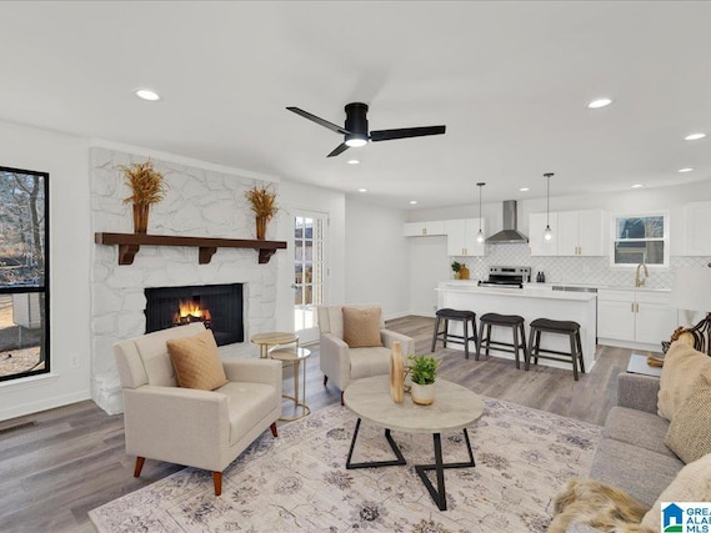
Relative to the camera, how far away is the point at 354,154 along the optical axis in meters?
4.15

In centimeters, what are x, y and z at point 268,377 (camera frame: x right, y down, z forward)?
(-67, 85, 288)

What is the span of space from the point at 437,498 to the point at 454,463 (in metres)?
0.43

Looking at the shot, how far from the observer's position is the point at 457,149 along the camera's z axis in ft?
13.1

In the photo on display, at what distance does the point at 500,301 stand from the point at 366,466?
3.58 m

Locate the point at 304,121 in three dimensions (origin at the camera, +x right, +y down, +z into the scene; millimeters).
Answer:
(-429, -1202, 3134)

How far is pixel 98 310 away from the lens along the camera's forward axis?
359cm

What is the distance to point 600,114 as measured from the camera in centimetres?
307

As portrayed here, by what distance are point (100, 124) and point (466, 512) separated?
3956 millimetres

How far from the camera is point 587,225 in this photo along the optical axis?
6.43 metres

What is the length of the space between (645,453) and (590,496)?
734mm

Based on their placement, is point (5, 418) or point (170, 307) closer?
point (5, 418)

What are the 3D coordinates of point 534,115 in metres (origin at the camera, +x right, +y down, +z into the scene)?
(1.42, -1.20, 3.08)

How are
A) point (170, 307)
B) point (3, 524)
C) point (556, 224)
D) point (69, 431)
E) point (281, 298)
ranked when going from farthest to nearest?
point (556, 224) > point (281, 298) > point (170, 307) > point (69, 431) > point (3, 524)

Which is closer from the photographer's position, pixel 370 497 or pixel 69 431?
pixel 370 497

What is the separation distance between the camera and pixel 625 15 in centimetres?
184

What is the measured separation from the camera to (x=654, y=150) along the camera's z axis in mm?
4069

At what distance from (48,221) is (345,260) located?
15.1 feet

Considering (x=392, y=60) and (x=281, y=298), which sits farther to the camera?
(x=281, y=298)

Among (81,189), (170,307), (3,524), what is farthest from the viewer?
(170,307)

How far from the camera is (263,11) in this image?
5.80 feet

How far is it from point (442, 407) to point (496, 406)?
1491mm

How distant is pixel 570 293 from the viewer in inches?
193
